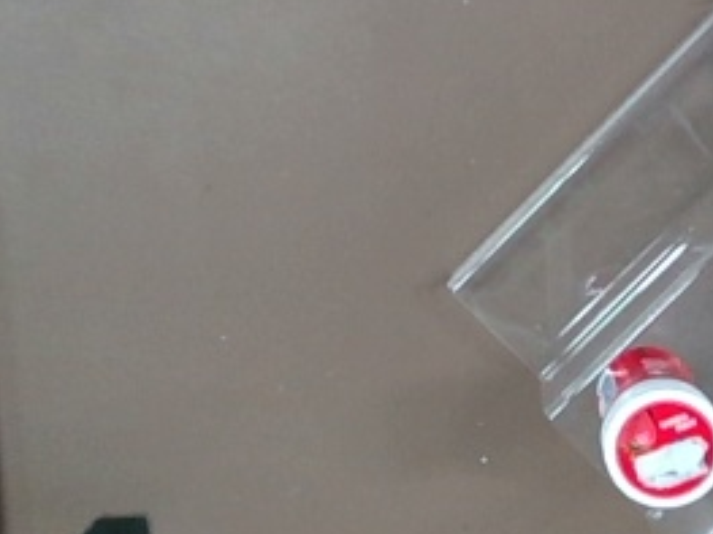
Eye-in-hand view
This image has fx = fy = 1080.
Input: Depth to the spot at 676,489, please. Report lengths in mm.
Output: 413 millimetres or so.
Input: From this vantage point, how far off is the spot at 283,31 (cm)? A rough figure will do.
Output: Approximately 62 centimetres.
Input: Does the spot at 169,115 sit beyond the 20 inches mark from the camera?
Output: Yes.
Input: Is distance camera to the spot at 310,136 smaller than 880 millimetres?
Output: Yes.
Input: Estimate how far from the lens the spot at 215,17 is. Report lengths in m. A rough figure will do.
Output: I'd say 0.62 metres.
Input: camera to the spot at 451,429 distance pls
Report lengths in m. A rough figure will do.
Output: Its depth is about 0.65 metres.
